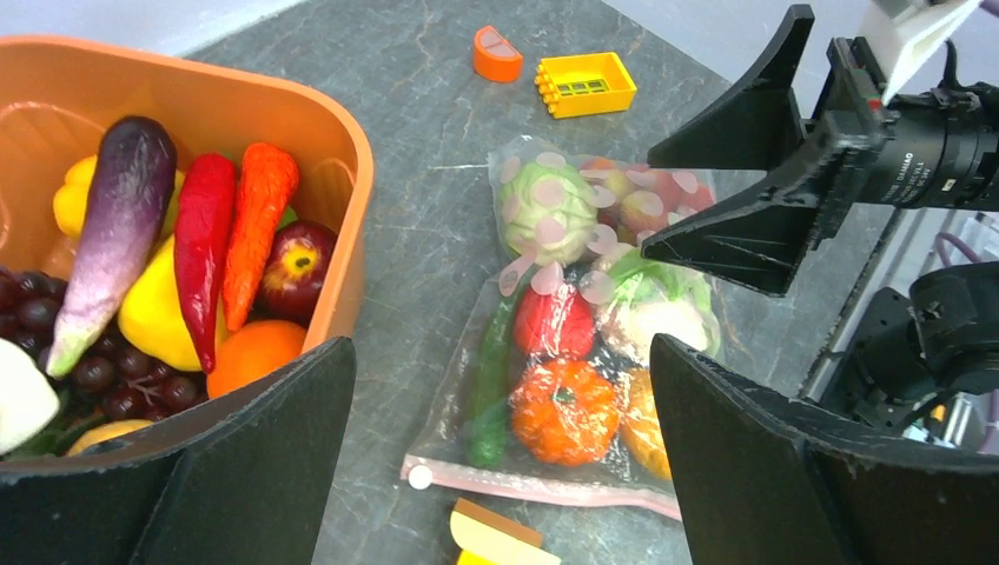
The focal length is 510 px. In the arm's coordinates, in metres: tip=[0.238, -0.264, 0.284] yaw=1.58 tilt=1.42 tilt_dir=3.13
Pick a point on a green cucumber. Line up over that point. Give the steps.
Green cucumber: pixel (487, 412)
Spot straight below the gripper: (457, 486)
Error right in the image ~ 0.019 m
Error up in the image ~ 0.051 m
Image right, in the arm's axes = (cos(yaw), sin(yaw)) = (cos(1.58), sin(1.58)) = (-0.009, 1.000)
Image up, in the arm's axes = (-sin(yaw), cos(yaw)) = (-1.000, -0.009)
Move = error right * image right + error up * image up = 0.019 * (-0.009, 1.000) + 0.051 * (-1.000, -0.009) = (-0.051, 0.019) m
Target = tip + move = (0.238, -0.264) + (-0.051, 0.019) = (0.187, -0.245) m
Length of the move = sqrt((-0.051)**2 + 0.019**2) = 0.054 m
Already lined up (within 0.02 m)? 0.054 >= 0.02, so no
